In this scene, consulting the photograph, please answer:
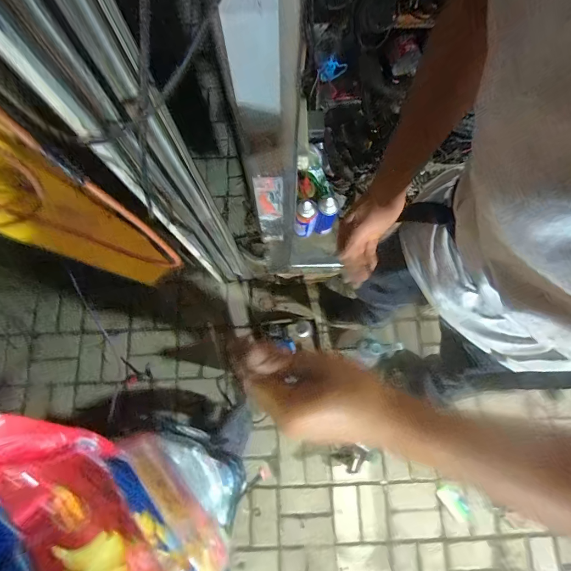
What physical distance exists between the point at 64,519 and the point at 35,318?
4.278 ft

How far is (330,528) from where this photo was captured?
112.8 centimetres

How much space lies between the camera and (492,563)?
1091mm

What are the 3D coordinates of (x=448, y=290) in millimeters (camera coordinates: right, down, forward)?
(239, 8, 465)

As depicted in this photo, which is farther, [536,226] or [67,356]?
[67,356]

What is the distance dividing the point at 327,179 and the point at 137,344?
945mm

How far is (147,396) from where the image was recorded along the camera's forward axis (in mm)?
1198

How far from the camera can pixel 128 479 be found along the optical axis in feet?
1.174

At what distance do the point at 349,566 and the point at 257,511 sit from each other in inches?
14.11

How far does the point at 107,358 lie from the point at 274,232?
3.048ft

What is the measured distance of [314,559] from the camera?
3.572 feet

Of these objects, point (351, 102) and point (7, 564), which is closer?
point (7, 564)

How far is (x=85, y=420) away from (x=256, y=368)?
4.045 ft

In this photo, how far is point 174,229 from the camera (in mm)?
578

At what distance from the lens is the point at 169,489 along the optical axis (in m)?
0.427

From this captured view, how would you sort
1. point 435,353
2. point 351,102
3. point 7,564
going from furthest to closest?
point 435,353 > point 351,102 > point 7,564

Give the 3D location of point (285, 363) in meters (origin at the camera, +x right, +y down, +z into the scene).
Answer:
(0.000, 0.056, 0.229)

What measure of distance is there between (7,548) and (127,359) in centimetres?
104.5

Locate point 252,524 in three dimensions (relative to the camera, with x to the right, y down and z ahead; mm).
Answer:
(-113, 830, 1100)

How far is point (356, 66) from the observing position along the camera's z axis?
0.774m

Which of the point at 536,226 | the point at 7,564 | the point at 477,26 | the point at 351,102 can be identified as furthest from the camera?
the point at 351,102

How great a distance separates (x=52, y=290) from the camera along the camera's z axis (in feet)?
4.349
